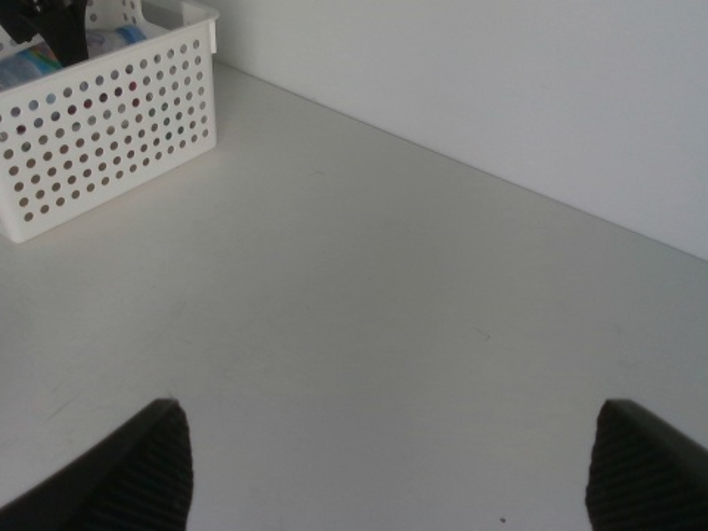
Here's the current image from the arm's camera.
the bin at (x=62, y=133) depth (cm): 56.1
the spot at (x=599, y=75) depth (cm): 59.3
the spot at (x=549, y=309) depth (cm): 55.5
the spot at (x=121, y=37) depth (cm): 70.4
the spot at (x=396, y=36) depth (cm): 71.1
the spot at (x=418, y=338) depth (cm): 52.5
